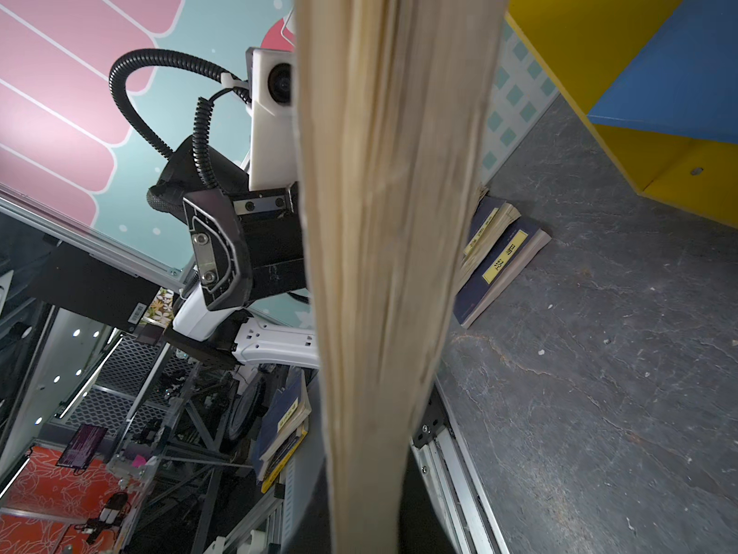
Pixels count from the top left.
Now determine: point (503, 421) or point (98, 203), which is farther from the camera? point (98, 203)
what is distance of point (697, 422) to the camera approximately 26.2 cm
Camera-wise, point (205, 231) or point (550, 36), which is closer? point (205, 231)
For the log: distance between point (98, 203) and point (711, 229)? approximately 95.9 cm
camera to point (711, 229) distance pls approximately 30.7 cm
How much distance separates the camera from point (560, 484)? approximately 32.2 cm
